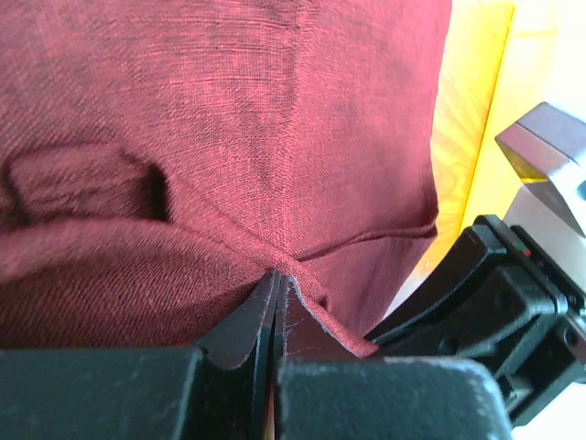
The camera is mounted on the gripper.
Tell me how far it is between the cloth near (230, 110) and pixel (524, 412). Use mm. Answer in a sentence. A straight line from the cloth near (230, 110) to pixel (524, 412) would be 185 mm long.
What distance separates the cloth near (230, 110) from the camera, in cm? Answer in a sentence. From the lens, the cloth near (230, 110) is about 11.6 cm away.
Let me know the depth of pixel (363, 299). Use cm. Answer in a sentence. The distance from the camera to pixel (363, 299) is 23.2 cm.
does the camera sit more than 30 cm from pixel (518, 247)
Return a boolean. false
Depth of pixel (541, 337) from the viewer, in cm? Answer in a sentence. The camera sees pixel (541, 337) at a depth of 14.8 cm.
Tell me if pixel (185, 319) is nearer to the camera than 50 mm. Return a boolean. false
